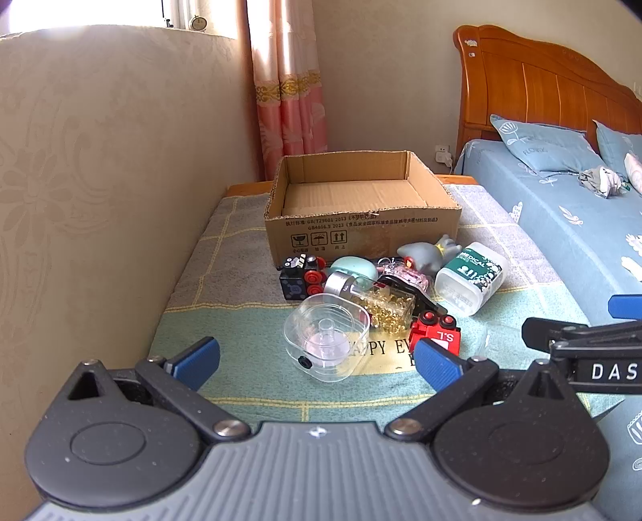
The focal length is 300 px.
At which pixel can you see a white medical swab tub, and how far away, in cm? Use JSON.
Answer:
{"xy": [472, 276], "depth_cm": 30.6}

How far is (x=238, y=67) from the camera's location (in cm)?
66.2

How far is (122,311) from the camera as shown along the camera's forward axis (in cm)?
27.3

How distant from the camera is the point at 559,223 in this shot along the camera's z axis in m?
0.66

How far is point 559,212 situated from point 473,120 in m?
0.73

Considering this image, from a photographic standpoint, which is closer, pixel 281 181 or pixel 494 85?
pixel 281 181

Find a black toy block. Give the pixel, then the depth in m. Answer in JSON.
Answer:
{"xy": [301, 276], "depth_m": 0.332}

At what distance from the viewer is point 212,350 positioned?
127 mm

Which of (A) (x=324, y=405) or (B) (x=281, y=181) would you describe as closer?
(A) (x=324, y=405)

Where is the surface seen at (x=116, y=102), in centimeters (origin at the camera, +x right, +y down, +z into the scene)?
(-22.3, -18.6, 23.7)

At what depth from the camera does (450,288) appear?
0.32 m

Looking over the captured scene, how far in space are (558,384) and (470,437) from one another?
44 millimetres

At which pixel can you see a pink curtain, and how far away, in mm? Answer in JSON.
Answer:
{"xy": [289, 100], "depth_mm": 746}

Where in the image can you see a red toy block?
(435, 334)

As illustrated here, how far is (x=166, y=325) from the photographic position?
1.106ft

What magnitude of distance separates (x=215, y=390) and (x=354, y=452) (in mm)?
253

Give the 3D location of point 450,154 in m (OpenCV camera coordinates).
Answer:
(0.737, -0.642, 1.459)

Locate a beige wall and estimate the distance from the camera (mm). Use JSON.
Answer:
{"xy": [100, 200], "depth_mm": 237}

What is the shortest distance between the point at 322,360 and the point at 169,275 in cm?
24.5

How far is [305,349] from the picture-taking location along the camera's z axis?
0.29m

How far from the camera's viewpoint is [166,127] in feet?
1.17

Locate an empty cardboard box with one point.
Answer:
[363,209]

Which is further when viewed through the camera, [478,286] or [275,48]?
[275,48]
